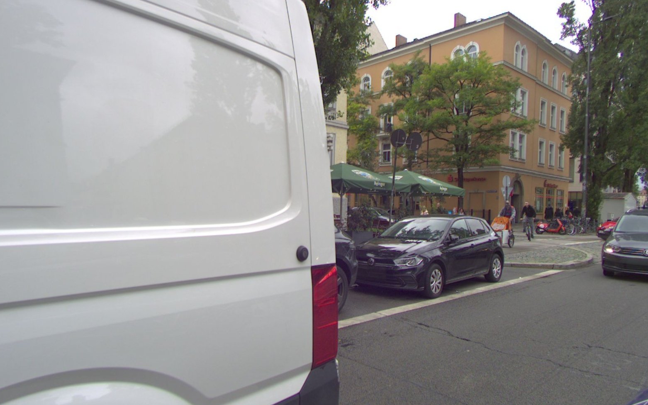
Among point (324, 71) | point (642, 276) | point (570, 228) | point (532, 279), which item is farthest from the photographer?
point (570, 228)

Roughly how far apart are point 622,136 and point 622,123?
1907 millimetres

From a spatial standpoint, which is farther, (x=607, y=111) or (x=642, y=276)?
(x=607, y=111)

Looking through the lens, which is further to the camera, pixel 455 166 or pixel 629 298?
pixel 455 166

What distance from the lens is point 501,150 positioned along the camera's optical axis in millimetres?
32430

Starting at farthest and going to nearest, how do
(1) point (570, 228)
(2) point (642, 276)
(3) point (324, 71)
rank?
1. (1) point (570, 228)
2. (2) point (642, 276)
3. (3) point (324, 71)

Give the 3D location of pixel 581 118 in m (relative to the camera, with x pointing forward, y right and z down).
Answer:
(31.40, 18.63, -5.82)

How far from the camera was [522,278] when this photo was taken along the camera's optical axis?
949 centimetres

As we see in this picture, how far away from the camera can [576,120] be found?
33115mm

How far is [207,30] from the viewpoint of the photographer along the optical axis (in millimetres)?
1199

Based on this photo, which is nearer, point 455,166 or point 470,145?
point 470,145

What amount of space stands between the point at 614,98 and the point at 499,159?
8.36 meters

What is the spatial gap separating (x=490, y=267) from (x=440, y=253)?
2.09 meters

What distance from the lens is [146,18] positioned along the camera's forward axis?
3.65 feet

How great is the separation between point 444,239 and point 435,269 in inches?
26.6

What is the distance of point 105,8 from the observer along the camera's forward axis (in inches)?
42.2

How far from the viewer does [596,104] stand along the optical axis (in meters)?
30.4

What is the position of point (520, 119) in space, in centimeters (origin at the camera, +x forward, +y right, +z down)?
(3046, 1391, -566)

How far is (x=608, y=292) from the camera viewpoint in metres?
8.00

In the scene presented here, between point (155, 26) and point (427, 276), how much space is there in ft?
22.1

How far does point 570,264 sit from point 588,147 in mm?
23393

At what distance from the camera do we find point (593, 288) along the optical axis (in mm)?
8383

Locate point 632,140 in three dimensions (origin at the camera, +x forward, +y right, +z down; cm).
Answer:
(3044, 2149, -411)
